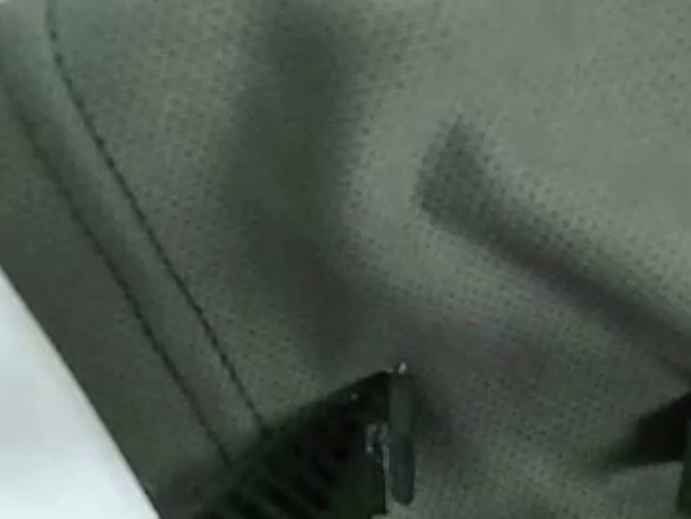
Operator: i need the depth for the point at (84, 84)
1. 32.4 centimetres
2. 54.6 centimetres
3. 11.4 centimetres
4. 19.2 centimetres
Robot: 3
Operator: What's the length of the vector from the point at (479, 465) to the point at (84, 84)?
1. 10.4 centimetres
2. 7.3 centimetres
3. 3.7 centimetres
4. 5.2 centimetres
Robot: 2
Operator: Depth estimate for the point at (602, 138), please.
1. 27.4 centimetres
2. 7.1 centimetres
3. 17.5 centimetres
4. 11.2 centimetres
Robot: 4
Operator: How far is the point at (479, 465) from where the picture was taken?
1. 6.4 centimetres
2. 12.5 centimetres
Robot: 2
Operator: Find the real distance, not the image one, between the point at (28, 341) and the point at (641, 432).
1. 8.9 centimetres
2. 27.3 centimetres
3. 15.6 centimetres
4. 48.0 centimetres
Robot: 1
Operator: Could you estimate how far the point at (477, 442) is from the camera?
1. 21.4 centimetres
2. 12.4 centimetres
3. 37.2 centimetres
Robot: 2
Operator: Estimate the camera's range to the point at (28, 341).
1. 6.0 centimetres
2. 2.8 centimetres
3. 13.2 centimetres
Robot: 3
